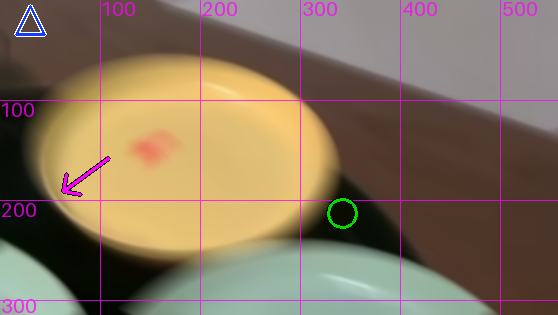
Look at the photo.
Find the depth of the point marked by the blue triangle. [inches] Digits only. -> 23.1
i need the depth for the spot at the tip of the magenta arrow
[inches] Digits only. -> 14.7
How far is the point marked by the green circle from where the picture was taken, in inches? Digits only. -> 16.3
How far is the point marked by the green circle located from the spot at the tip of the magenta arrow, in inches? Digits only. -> 6.8
